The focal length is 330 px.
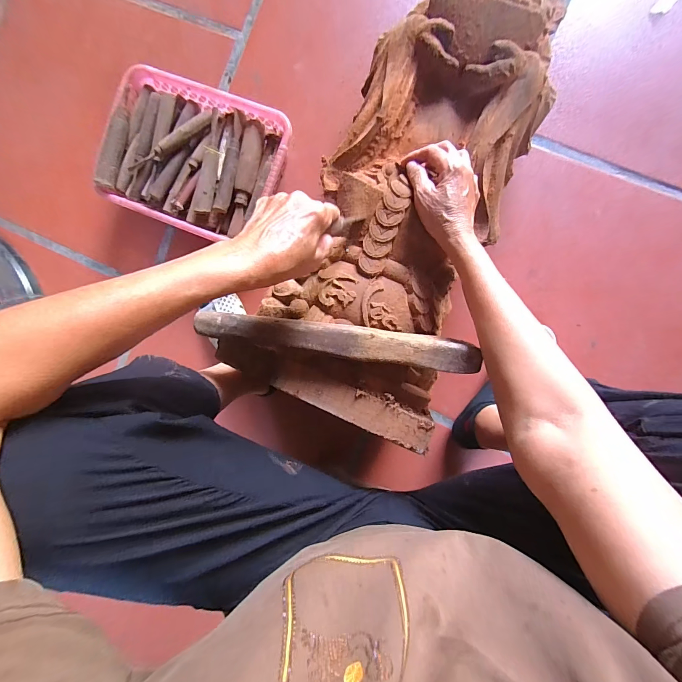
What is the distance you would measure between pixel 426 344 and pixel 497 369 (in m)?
0.08

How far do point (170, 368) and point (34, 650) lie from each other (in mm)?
275

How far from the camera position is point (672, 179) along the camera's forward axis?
0.57 metres

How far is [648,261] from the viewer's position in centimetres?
56.2

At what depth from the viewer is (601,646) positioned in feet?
0.56

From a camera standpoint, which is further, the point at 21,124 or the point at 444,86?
the point at 21,124

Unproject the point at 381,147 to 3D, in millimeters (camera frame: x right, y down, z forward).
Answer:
(57, -273, 462)

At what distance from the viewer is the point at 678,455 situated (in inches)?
8.97

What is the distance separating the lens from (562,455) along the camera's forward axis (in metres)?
0.24

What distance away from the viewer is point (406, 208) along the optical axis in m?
0.41

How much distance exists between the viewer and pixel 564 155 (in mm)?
570

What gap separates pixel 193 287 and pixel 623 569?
0.33m

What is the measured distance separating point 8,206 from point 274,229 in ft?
2.69

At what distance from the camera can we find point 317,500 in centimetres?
37.5

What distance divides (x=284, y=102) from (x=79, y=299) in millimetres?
586

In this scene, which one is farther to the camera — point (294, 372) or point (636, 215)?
point (636, 215)

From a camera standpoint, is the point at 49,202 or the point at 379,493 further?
the point at 49,202

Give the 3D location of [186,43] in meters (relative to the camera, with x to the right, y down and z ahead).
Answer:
(-0.299, -0.576, 0.635)

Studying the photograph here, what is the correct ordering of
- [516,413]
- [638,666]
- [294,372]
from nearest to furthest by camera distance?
[638,666] < [516,413] < [294,372]

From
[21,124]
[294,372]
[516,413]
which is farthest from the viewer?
[21,124]

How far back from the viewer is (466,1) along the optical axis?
1.330 feet

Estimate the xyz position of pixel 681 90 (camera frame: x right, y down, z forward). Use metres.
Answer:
(0.585, -0.430, 0.563)

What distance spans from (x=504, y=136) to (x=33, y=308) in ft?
1.75
